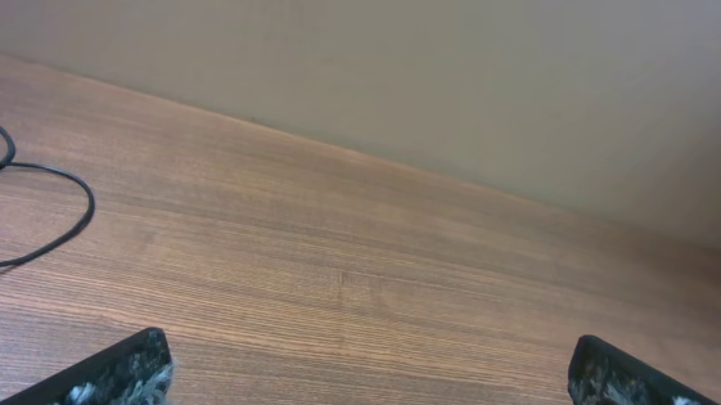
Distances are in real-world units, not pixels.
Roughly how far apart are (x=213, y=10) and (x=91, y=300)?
397mm

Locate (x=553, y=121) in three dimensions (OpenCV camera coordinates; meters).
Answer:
(0.303, -0.127, 0.641)

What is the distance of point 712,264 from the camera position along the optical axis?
72.1cm

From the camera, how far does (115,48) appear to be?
55.2 cm

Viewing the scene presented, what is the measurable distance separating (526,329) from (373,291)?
158mm

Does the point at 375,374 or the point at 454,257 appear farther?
the point at 454,257

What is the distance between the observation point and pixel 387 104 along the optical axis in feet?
2.011

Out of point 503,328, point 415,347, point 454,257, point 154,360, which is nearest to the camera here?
point 154,360

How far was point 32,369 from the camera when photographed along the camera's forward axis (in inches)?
9.32

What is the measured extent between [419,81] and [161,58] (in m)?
0.351

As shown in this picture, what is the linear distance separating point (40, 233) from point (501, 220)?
522mm

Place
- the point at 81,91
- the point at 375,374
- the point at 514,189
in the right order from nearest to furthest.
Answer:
1. the point at 375,374
2. the point at 81,91
3. the point at 514,189

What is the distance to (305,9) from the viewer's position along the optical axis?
0.539m

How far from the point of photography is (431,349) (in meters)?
0.342

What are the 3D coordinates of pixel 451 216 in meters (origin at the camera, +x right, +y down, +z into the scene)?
(0.123, 0.019, 0.556)

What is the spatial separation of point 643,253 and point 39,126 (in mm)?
835

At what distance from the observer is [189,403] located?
247mm

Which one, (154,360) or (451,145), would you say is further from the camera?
(451,145)

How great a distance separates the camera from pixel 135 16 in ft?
1.749

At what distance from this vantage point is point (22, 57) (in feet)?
1.803

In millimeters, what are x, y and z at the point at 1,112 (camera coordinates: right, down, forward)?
(-364, -91, 435)

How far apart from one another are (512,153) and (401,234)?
0.298 meters
